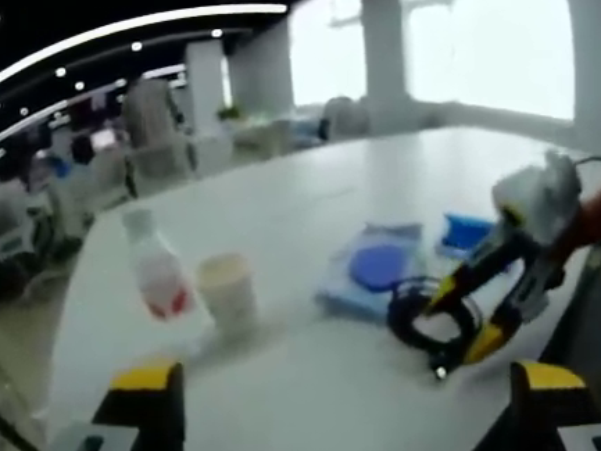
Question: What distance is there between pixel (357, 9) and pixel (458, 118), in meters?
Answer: 2.03 meters

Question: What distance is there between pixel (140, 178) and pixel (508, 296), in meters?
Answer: 2.34 meters

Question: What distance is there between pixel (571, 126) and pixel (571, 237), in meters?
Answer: 2.39 meters

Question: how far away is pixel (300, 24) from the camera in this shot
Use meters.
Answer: 3.96 meters

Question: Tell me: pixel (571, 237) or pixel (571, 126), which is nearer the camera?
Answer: Pixel (571, 237)

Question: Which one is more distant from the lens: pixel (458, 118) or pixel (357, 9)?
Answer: Pixel (357, 9)

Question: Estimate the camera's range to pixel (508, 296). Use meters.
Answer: 0.21 meters

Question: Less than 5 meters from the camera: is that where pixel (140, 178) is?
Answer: Yes

